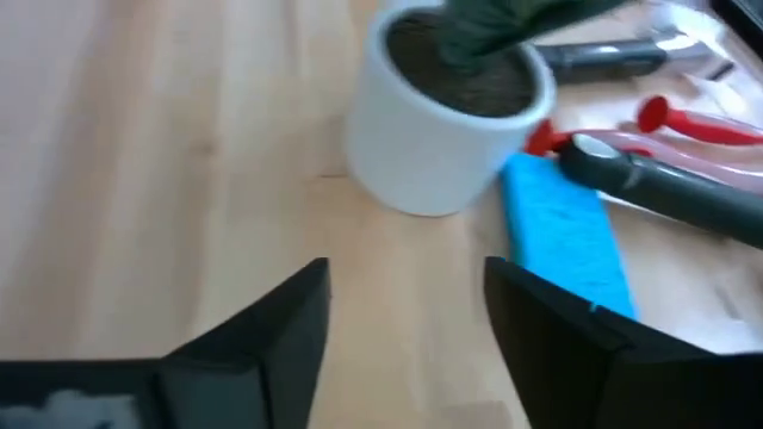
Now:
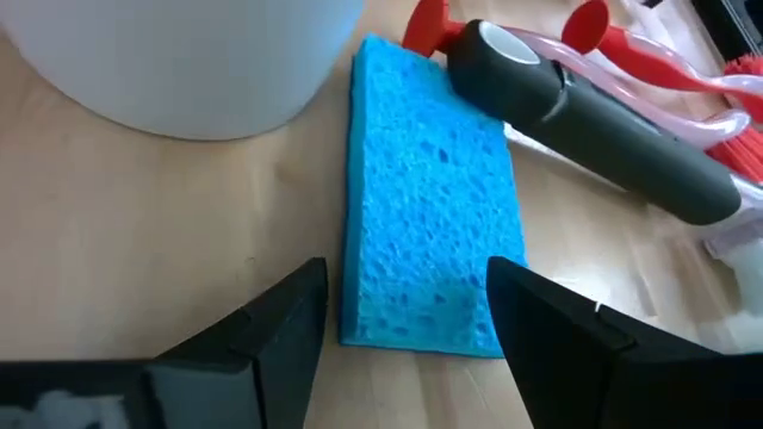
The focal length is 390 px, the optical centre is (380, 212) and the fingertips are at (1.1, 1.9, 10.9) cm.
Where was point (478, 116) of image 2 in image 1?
[583, 189]
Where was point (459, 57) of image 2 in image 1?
[566, 156]
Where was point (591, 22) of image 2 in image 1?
[655, 112]
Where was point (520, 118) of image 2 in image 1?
[610, 188]
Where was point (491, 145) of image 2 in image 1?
[592, 206]
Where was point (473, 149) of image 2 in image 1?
[581, 210]
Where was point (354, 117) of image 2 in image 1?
[511, 199]
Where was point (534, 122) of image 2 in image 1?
[619, 189]
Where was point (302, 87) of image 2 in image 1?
[473, 184]
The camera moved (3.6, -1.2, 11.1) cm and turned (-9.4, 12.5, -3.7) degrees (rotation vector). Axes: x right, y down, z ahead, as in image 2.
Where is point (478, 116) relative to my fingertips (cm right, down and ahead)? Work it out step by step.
In image 1: (583, 189)
Lens distortion: small, but the shift is too small to rely on once the turn is undone
Estimated depth ≈ 14.7 cm
Right of the camera = (x - centre x) * depth / focal length = (478 - 380) * 14.7 / 390 = 3.7 cm
Down from the camera = (y - centre y) * depth / focal length = (116 - 212) * 14.7 / 390 = -3.6 cm
From the fingertips = (right, down, depth) - fingertips = (3.7, -3.6, 14.7) - (1.1, 1.9, 10.9) = (2.6, -5.5, 3.8) cm
If I closed now, would that point be between the fingertips? no
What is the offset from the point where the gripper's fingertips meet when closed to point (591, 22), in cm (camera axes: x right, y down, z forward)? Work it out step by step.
In image 1: (655, 112)
Lens distortion: small
Without the rotation = (655, 112) rotated by (9.4, -12.5, 3.7) degrees = (560, 71)
Parallax in y = 71 - 22 = 49 px
Pixels from centre = 71 - 212 = -141 px
Depth = (focal length * move down - pixels from centre * move ahead) / parallax = (390 * (-1.2) - (-141) * 11.1) / 49 = (-468 - (-1565.1)) / 49 = 1097.1 / 49 = 22.4 cm
Right of the camera ≈ 12.3 cm
Down from the camera ≈ -11.1 cm
From the fingertips = (right, down, depth) - fingertips = (12.3, -11.1, 22.4) - (1.1, 1.9, 10.9) = (11.2, -13.0, 11.5) cm
If I closed now, would that point be between the fingertips? no
